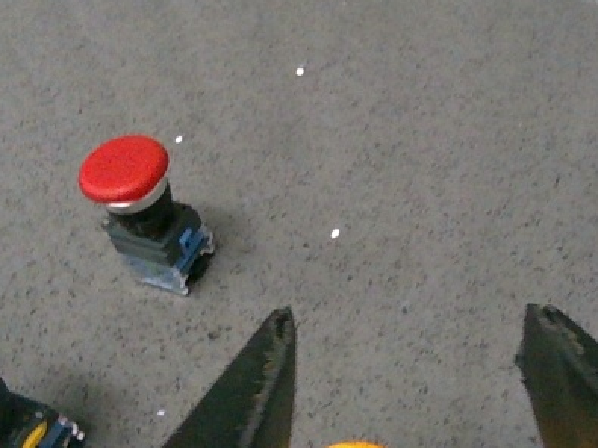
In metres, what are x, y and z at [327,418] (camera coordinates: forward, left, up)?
(0.257, -0.012, -0.082)

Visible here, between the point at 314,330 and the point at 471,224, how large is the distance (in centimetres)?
9.9

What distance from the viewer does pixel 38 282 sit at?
0.32 meters

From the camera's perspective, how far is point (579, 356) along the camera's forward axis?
3.20 inches

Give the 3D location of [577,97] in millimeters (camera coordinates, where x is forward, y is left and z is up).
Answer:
(358, -173, 78)

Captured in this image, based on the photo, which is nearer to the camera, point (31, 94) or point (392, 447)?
point (392, 447)

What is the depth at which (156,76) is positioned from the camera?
1.416 ft

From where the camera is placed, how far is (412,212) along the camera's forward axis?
0.32 metres

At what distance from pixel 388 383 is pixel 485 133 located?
0.17 metres

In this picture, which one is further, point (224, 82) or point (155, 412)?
point (224, 82)

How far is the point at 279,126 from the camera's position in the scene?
383mm

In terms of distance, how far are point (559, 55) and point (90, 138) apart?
1.027ft

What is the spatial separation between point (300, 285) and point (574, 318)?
129 millimetres

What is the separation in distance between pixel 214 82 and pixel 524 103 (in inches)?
8.23

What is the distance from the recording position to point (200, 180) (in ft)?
1.18

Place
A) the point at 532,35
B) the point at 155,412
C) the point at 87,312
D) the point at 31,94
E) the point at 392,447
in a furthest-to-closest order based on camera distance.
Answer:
the point at 31,94
the point at 532,35
the point at 87,312
the point at 155,412
the point at 392,447

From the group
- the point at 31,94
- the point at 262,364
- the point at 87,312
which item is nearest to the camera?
the point at 262,364

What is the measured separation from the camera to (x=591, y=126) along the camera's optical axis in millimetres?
340

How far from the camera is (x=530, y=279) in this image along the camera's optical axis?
0.929ft

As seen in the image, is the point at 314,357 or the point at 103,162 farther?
the point at 314,357

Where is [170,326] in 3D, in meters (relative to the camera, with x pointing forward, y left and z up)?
(0.292, 0.060, -0.048)

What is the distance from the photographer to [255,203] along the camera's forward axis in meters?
0.34

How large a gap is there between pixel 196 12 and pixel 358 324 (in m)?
0.32
